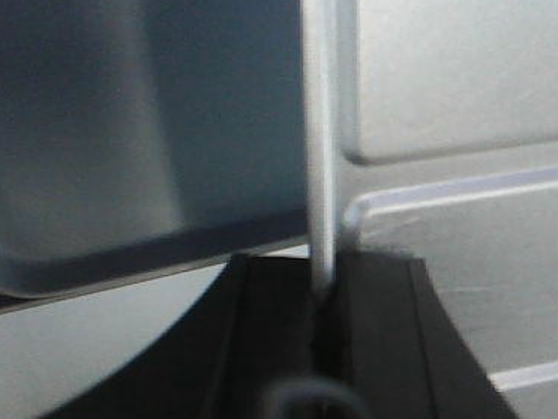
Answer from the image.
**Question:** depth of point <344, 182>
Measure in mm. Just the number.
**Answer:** 123

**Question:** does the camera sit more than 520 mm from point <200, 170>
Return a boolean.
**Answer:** false

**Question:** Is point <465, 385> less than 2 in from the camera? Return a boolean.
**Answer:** false

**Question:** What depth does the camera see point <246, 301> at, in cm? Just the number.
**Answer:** 10.2

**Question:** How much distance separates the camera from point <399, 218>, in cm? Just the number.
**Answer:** 12.9

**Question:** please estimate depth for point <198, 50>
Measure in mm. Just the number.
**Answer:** 245

